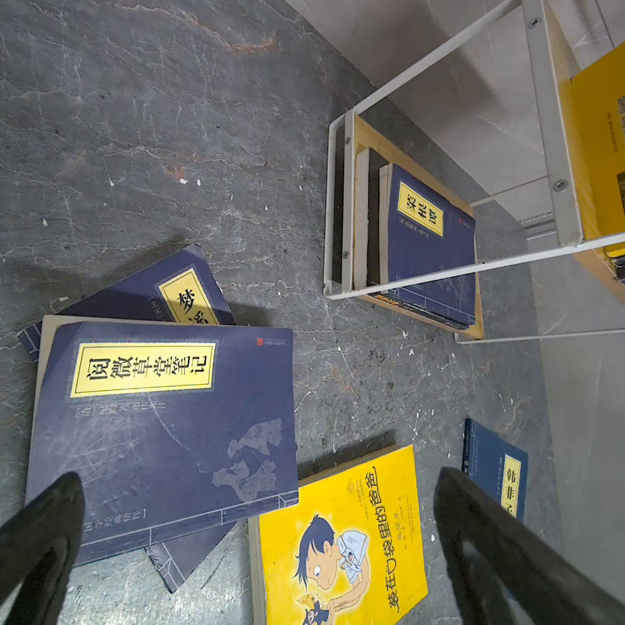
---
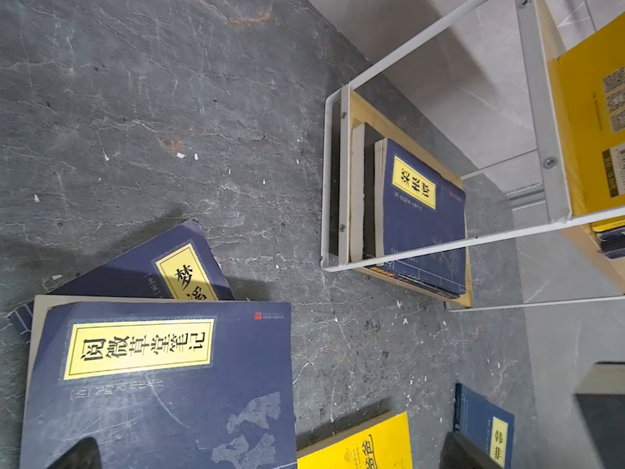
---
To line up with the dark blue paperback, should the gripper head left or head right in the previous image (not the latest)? Left.
